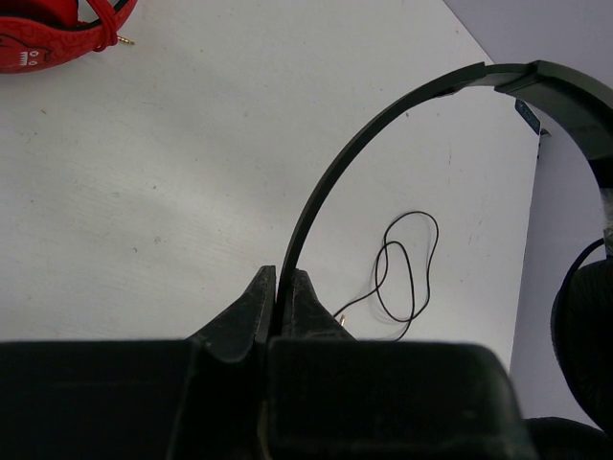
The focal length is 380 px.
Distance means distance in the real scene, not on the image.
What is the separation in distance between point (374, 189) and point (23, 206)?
1.197 ft

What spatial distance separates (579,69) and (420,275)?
47.6cm

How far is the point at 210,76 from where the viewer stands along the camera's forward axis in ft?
1.17

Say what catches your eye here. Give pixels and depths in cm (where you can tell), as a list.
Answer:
- thin headband (383,125)
- earcup (584,326): 14.4 cm

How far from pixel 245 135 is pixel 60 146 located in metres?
0.16

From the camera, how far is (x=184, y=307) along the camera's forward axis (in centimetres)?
33.6

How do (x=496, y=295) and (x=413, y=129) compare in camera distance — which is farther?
(x=496, y=295)

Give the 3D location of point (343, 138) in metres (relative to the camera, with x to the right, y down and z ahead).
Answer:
(0.053, -0.114, 0.451)

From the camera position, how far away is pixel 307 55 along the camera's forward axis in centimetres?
42.3

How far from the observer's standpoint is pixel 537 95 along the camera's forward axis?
0.424ft

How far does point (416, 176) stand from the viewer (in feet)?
1.73

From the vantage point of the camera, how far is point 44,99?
27.9 cm

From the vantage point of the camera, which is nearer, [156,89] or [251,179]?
[156,89]

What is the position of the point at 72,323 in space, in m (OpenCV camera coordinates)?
(-0.174, 0.069, 0.285)

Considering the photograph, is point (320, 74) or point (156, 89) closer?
point (156, 89)

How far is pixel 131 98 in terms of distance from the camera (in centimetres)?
31.4

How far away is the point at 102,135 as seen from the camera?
30.1cm

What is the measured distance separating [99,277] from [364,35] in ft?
1.36
